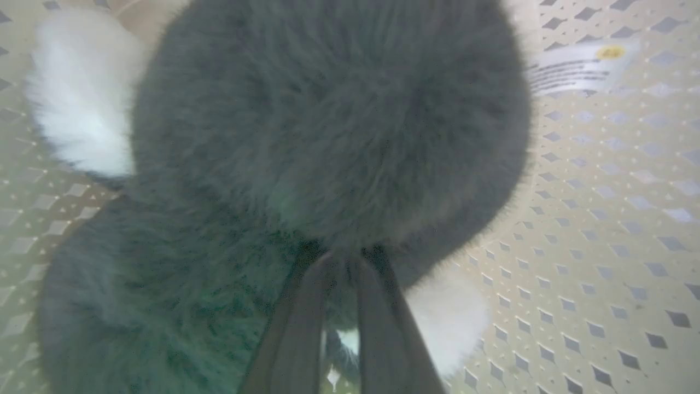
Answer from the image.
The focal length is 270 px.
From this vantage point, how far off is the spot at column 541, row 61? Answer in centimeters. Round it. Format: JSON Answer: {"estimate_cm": 15}
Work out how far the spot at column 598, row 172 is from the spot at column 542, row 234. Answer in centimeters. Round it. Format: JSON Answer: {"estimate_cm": 5}
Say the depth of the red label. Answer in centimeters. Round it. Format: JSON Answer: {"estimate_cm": null}
